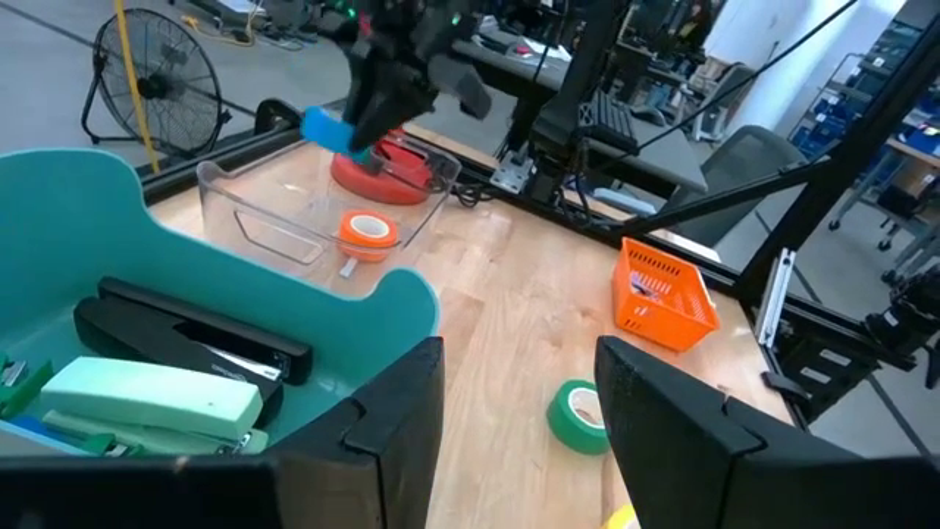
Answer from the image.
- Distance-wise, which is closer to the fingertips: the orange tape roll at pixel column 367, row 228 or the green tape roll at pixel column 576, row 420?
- the green tape roll
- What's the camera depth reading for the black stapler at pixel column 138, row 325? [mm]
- 313 mm
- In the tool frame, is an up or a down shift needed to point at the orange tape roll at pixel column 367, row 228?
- down
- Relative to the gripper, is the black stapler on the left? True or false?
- true
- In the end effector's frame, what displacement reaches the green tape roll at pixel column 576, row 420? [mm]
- right 73 mm; down 195 mm; forward 228 mm
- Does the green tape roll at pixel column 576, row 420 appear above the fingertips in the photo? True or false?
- false
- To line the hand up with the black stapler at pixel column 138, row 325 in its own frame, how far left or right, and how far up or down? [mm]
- left 234 mm; down 87 mm
